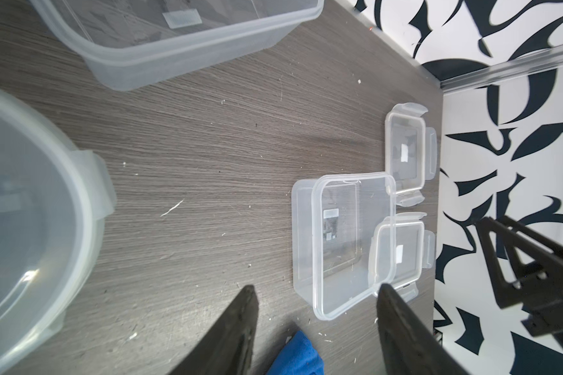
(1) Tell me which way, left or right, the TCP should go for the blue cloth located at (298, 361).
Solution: I'm going with left.
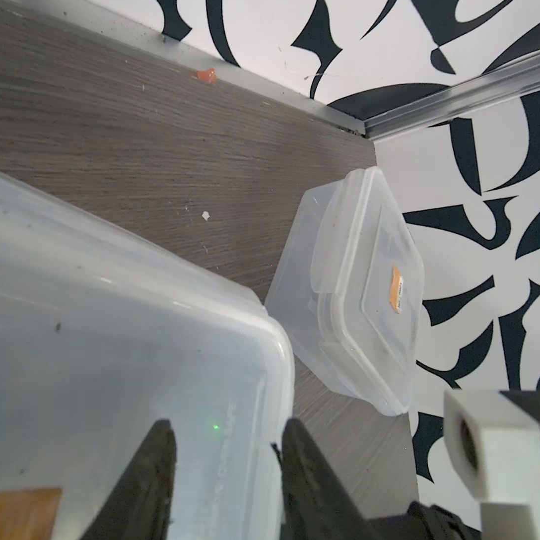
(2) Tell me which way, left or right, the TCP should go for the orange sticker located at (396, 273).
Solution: I'm going with right.
